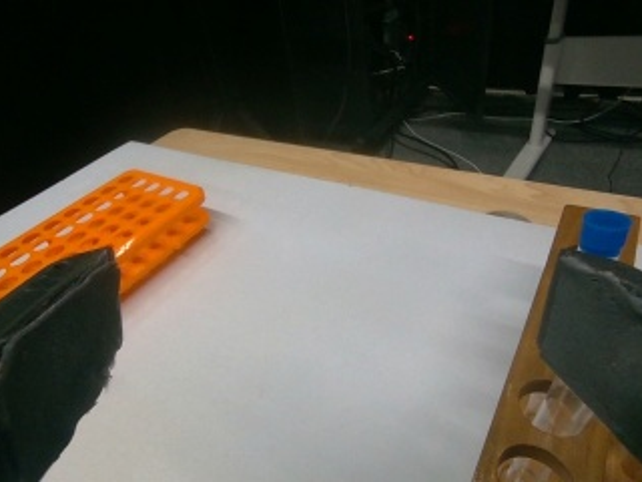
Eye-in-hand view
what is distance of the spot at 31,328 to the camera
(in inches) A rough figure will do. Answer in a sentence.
Looking through the camera, the spot at 31,328 is about 2 inches away.
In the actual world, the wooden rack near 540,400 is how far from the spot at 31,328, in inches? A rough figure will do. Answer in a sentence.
The distance from the wooden rack near 540,400 to the spot at 31,328 is 7 inches.
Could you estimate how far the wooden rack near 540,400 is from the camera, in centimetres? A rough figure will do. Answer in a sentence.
The distance between the lens and the wooden rack near 540,400 is 17 centimetres.
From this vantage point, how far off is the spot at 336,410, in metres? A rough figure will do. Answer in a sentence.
From the lens, the spot at 336,410 is about 0.27 metres away.
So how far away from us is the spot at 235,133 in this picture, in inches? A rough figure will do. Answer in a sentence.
In this image, the depth of the spot at 235,133 is roughly 68 inches.
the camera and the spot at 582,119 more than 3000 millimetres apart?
No
